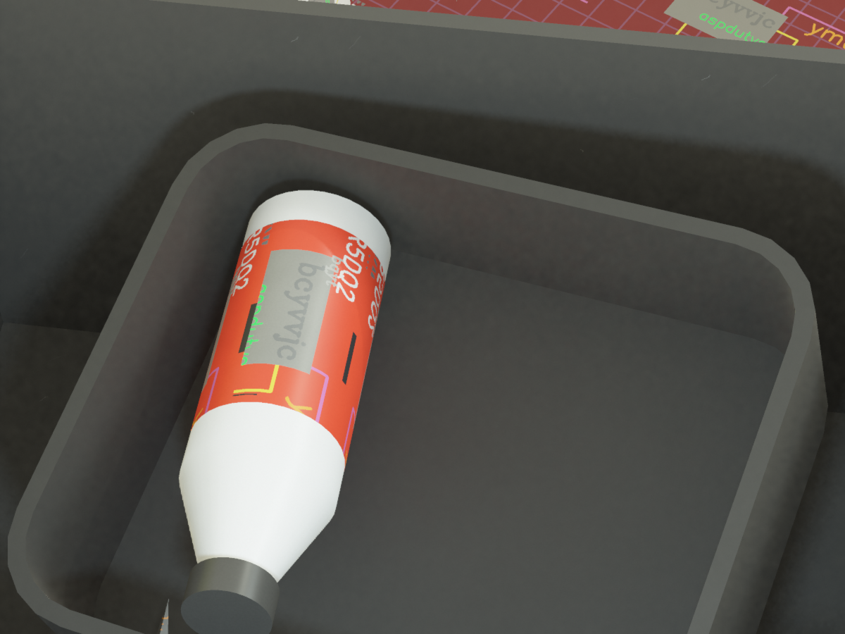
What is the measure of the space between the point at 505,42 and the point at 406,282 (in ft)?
0.33

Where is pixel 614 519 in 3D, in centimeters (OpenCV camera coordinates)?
(6.7, 7.1, 80.8)

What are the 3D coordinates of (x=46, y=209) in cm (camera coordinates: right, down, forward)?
(-15.6, -4.5, 95.8)

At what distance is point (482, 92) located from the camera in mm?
859

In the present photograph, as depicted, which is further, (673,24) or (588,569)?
(673,24)

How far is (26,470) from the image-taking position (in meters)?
0.98

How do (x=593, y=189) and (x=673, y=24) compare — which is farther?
(x=673, y=24)

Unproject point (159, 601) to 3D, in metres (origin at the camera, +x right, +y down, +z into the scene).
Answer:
(-0.095, 0.102, 0.830)

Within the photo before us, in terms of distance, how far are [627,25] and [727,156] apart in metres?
1.53

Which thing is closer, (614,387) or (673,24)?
(614,387)

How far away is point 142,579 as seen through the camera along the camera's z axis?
83.6 cm

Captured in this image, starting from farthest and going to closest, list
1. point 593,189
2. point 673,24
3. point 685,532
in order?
point 673,24 > point 593,189 > point 685,532

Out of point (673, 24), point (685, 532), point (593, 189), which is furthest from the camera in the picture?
point (673, 24)

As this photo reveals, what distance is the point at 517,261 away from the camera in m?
0.85

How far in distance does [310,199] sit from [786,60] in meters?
0.18

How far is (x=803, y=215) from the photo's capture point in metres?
0.89

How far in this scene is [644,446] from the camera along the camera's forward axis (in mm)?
819

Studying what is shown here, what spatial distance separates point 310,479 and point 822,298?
0.868ft

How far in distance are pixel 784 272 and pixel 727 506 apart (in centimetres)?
9.1

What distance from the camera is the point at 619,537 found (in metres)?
0.80

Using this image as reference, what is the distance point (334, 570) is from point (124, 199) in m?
0.21

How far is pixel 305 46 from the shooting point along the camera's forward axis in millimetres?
853

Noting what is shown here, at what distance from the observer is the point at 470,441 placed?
32.84 inches
